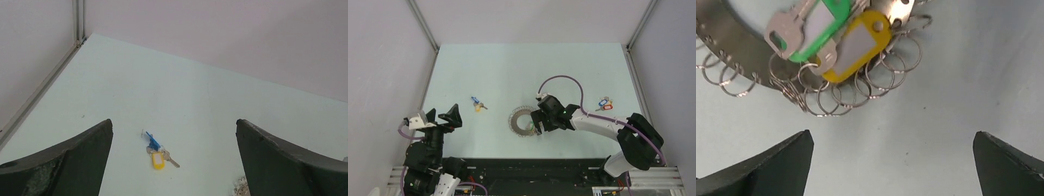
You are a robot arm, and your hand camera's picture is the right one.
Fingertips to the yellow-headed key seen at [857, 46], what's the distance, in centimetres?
5.1 cm

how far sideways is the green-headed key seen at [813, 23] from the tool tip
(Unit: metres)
Left 0.044 m

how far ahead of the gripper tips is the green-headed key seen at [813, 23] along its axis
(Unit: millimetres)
55 mm

